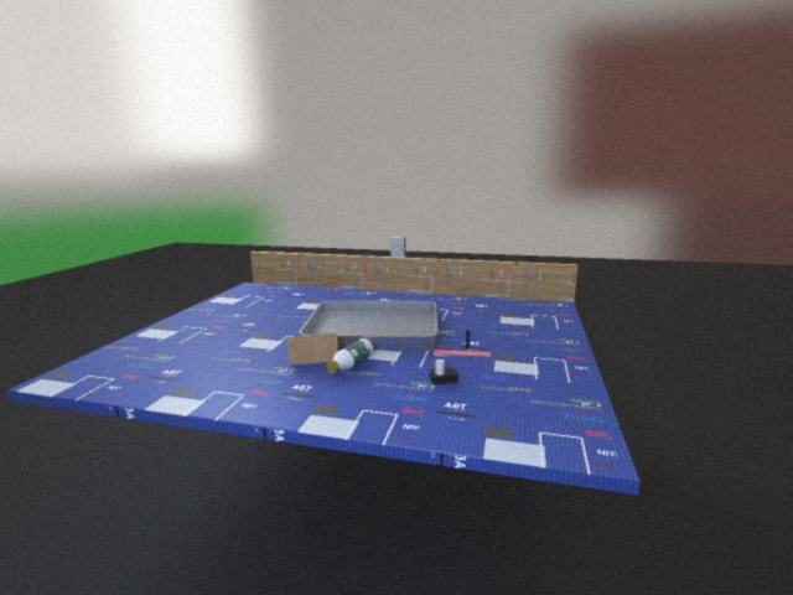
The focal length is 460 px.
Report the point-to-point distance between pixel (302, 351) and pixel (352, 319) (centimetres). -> 34.4 cm
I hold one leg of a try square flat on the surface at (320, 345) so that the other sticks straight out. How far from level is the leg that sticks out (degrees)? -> 0°
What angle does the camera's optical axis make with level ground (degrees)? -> 17°
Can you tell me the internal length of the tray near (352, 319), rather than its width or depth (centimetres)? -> 38.1 cm
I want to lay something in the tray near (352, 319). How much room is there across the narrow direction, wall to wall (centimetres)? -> 32.1 cm
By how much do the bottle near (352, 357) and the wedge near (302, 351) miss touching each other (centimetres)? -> 2.1 cm
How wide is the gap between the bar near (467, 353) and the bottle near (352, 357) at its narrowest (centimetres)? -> 16.5 cm
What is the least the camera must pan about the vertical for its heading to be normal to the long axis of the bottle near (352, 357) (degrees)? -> 58°
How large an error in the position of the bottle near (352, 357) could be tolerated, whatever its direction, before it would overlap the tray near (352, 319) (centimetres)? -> 3.3 cm
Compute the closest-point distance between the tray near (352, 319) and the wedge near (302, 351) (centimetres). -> 1.9 cm
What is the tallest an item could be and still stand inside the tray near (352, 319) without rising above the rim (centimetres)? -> 3.6 cm
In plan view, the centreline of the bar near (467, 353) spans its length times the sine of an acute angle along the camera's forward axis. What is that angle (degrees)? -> 8°
